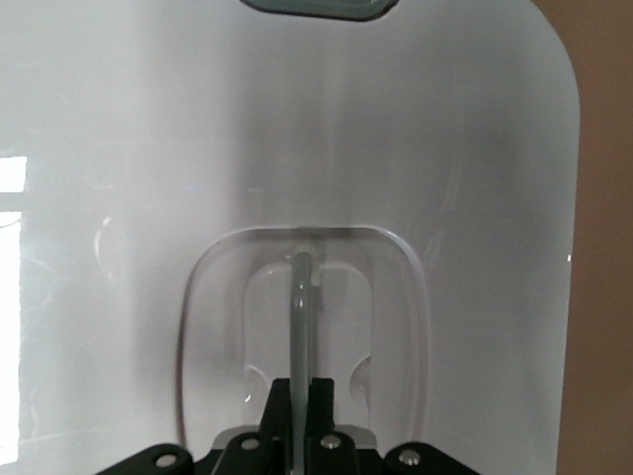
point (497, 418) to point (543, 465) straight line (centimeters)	3.4
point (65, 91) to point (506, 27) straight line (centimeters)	18.1
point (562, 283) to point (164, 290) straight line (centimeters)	17.7
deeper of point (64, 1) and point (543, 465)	point (543, 465)
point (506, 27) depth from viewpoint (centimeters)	20.0
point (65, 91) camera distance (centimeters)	17.8
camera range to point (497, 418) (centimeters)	22.5
